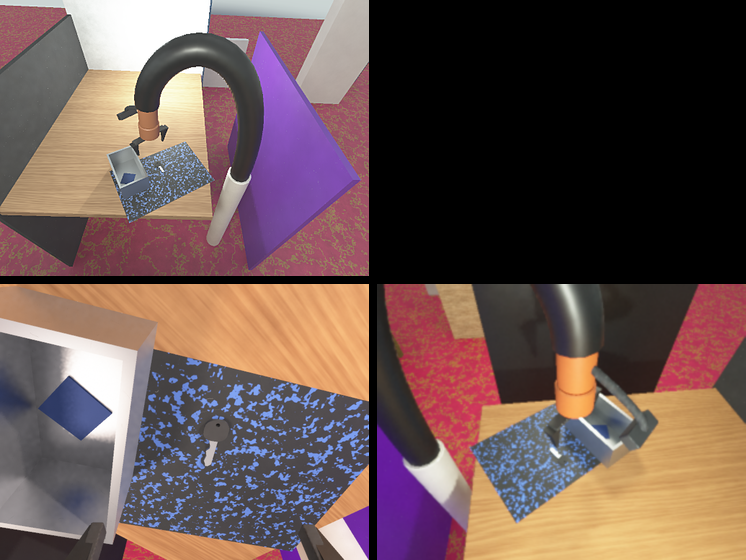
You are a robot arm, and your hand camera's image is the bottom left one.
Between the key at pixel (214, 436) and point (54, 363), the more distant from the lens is the key at pixel (214, 436).
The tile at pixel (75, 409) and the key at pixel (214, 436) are 5 inches apart.
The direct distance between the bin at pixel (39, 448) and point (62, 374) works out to 3 inches.
